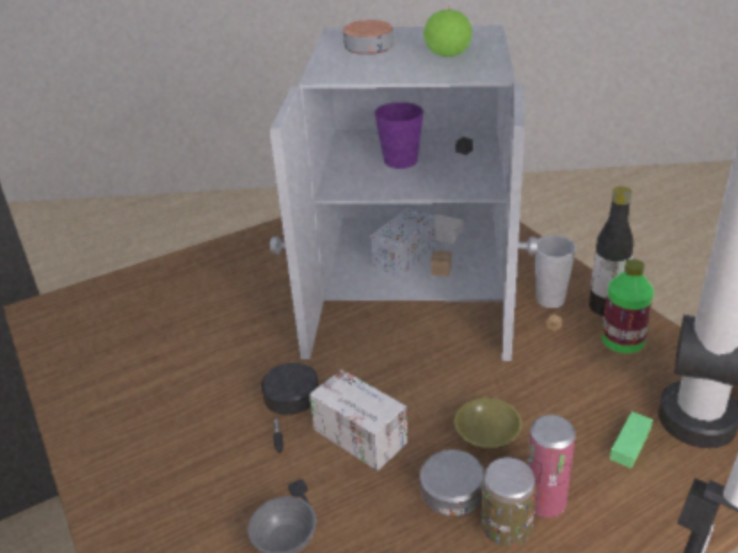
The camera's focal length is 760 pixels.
- estimated 3D distance, the jar near x=507, y=502 to the can near x=288, y=388 (inches): 15
- estimated depth of the jar near x=507, y=502 (inches): 35
- nearer to lens (the bottle near x=628, y=310 / the spot at x=31, y=434): bottle near x=628, y=310
- the can near x=288, y=388 depth (inches): 45
- shallower of the spot at x=230, y=464 and the spot at x=441, y=290: spot at x=230, y=464
- depth reading for the spot at x=489, y=425 (inches): 43
